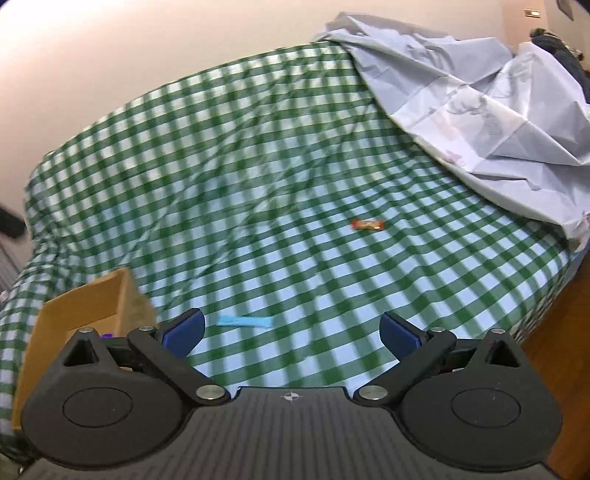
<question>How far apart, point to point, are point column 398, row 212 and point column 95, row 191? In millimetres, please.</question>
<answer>830 millimetres.</answer>
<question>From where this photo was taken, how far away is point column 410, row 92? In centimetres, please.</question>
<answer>72.7 centimetres.</answer>
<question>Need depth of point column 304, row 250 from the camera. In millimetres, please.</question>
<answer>596 millimetres.</answer>
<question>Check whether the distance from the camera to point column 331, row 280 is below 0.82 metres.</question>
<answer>Yes.</answer>
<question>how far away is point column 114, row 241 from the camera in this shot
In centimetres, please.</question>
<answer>69.0 centimetres.</answer>
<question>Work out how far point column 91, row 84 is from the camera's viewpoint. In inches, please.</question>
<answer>23.3 inches.</answer>
